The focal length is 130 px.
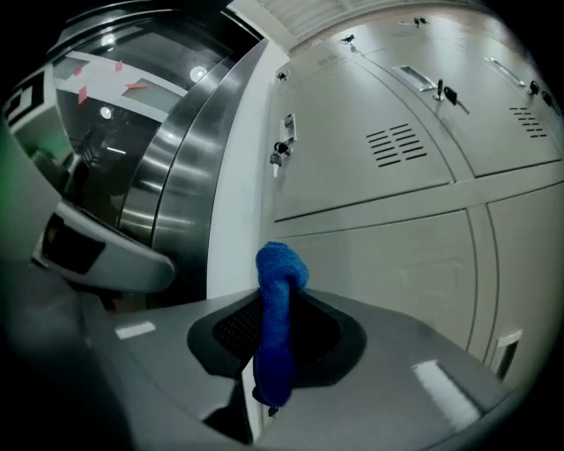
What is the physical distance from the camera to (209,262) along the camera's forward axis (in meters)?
0.185

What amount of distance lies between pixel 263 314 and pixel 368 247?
125mm

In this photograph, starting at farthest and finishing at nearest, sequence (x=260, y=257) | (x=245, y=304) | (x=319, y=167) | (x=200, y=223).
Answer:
(x=319, y=167) → (x=200, y=223) → (x=260, y=257) → (x=245, y=304)

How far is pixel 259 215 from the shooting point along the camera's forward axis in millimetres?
275

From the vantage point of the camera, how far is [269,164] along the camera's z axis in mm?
286

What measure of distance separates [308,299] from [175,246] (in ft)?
0.559

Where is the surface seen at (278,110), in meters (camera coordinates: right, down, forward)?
(-0.013, -0.341, 0.329)

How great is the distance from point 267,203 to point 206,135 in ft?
0.572

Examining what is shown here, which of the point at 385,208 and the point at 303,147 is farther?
the point at 303,147

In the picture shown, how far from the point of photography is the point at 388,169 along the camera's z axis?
130 millimetres

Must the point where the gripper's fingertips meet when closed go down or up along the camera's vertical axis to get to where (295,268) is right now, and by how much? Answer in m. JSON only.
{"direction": "up", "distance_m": 0.020}

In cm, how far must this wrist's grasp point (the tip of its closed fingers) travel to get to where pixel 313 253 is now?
8.5

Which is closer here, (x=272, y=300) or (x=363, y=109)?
(x=272, y=300)

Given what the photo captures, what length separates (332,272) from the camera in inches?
5.98

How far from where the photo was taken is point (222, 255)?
20.8cm

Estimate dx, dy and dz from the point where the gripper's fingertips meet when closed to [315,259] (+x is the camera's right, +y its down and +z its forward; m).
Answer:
(0.052, -0.006, 0.064)

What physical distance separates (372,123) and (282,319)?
0.867 ft

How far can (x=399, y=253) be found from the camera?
10.9cm

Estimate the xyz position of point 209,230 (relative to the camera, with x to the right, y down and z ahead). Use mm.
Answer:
(-109, 10, 184)

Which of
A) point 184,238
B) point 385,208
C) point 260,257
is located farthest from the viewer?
point 184,238

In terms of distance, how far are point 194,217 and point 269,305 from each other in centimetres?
16.0

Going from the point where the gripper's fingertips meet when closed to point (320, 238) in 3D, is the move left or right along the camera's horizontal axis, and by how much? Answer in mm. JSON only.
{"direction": "right", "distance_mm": 58}

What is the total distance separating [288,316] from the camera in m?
0.083

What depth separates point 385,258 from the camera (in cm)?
11.8

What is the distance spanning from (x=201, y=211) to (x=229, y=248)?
8.0cm

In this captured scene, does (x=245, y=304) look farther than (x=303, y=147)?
No

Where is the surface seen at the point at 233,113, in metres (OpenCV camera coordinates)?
(-0.116, -0.267, 0.256)
